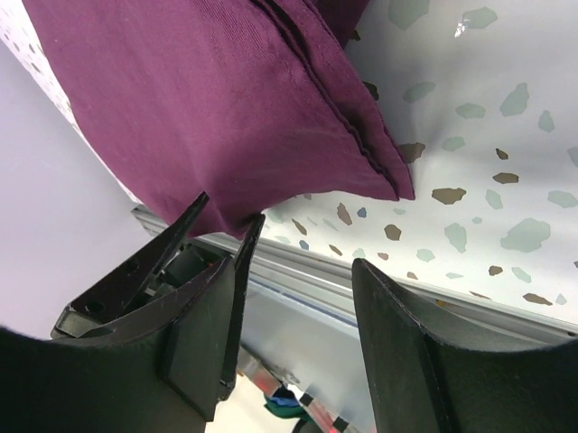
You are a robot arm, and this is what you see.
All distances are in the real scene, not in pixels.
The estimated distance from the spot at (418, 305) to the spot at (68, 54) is 27.4 cm.
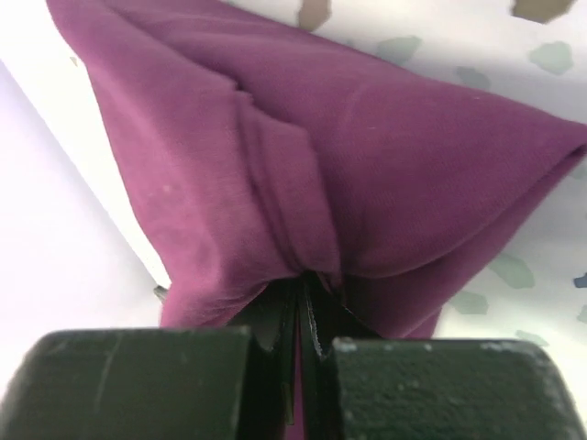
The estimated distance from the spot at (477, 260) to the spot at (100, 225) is 75.6 cm.
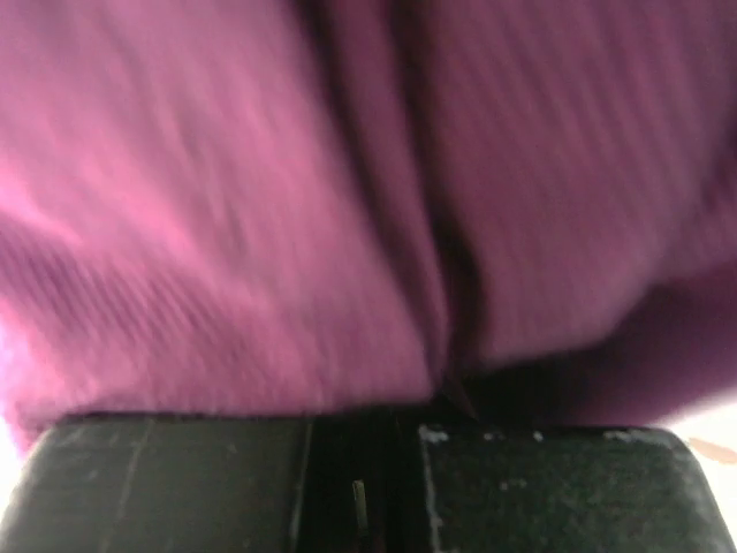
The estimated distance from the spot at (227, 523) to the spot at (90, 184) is 2.2 cm.
